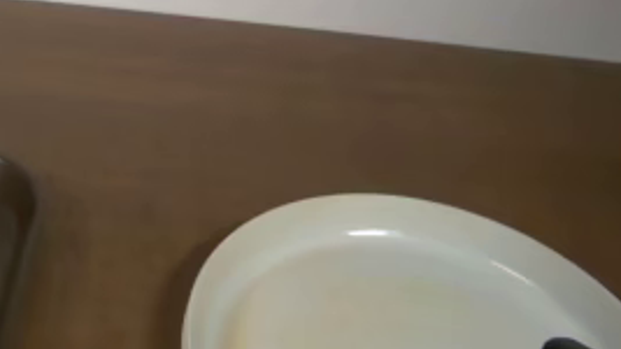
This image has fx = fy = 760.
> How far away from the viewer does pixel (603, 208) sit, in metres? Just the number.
0.483
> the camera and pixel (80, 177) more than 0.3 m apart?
yes
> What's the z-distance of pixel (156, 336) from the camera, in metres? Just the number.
0.323
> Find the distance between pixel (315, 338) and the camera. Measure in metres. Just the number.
0.330
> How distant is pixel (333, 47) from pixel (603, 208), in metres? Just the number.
0.230
